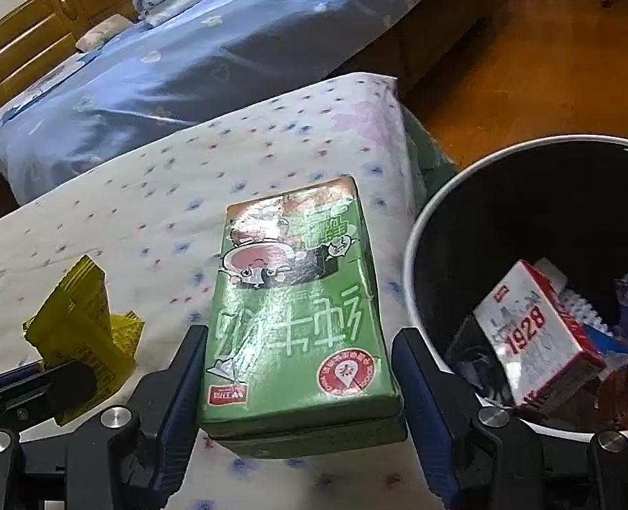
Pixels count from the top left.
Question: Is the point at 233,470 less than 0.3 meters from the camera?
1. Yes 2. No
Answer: 1.

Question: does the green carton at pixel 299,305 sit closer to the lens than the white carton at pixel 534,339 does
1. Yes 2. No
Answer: 1.

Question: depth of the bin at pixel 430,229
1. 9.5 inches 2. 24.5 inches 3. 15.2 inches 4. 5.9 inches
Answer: 1.

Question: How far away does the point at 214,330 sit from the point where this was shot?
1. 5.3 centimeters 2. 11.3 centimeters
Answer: 2.

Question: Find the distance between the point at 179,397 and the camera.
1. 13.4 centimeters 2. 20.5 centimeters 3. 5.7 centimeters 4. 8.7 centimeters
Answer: 4.

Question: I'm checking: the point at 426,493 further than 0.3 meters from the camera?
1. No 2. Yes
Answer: 1.

